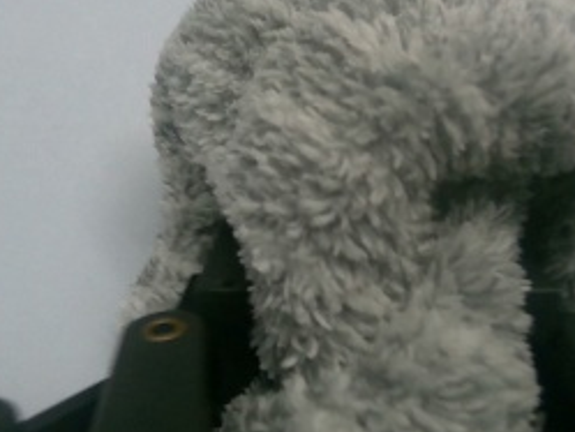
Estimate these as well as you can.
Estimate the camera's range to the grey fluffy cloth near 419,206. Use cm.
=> 7.1
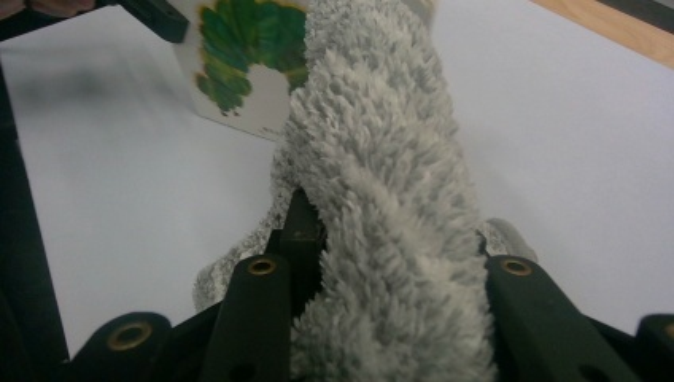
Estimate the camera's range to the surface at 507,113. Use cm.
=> 28.5
